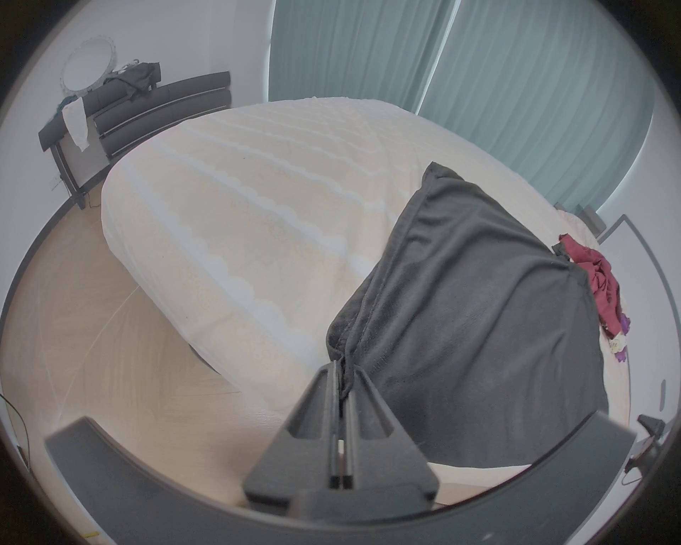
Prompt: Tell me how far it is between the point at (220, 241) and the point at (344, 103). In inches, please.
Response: 30.8 inches

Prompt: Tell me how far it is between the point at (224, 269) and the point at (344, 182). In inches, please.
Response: 6.5 inches

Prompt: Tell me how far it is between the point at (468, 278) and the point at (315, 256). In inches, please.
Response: 5.7 inches

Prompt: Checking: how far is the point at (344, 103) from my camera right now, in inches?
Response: 22.3 inches

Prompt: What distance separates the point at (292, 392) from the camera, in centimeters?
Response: 9.8 centimeters

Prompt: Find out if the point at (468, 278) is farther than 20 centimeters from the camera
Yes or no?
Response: No

